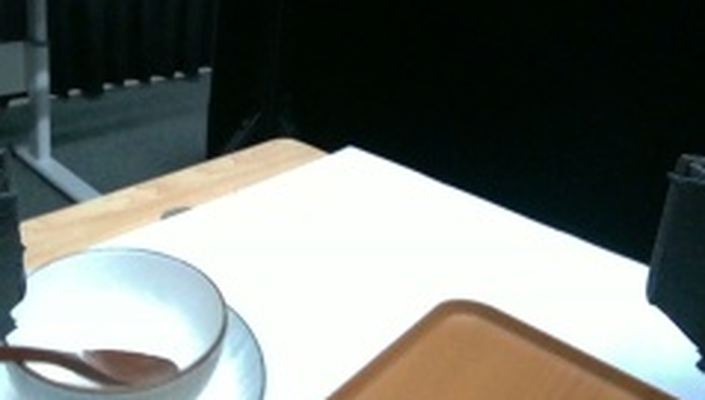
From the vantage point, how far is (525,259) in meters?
0.606

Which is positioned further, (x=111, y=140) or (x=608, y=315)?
(x=111, y=140)

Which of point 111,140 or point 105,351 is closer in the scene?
point 105,351

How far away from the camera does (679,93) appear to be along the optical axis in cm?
117.4

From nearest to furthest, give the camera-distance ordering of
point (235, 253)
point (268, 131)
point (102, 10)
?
point (235, 253) → point (268, 131) → point (102, 10)

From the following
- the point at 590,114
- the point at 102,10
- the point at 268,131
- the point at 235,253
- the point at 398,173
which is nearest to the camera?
the point at 235,253

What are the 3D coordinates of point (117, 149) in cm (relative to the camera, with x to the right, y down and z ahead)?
(-77.3, -16.4, 203.0)

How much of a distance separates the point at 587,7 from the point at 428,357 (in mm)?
980

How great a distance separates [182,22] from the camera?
2595 mm

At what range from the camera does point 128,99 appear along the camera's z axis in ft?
8.021

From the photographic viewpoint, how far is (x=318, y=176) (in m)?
0.692

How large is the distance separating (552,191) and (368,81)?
0.499 m

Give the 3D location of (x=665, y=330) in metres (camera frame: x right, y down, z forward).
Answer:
(0.240, 0.100, 0.539)

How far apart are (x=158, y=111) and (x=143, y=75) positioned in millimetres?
260

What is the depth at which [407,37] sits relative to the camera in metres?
1.475

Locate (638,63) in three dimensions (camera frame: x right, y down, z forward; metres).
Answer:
(0.507, -0.247, 1.202)

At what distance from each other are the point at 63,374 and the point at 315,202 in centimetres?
34.0

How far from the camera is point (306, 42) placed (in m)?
1.639

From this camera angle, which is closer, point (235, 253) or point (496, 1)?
point (235, 253)

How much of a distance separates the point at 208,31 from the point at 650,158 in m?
2.029

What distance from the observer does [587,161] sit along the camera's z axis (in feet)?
4.247

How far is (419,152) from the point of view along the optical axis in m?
1.540

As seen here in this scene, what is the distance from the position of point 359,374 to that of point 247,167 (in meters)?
0.368
